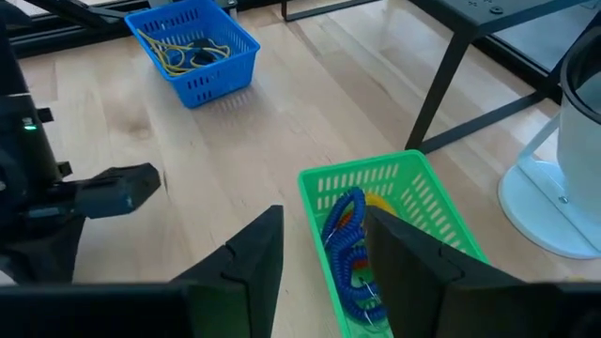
**If the end effector wanted to touch the blue basket at (189, 20), how should it shift along each of its own axes?**
I'd say 16.6 centimeters to the left, 9.9 centimeters up and 37.8 centimeters forward.

**You're trying to reach the green basket at (395, 175). Move left or right?**
Right, I think.

**remaining gripper advance to the green basket at (395, 175)?**
It's 16.4 centimeters.

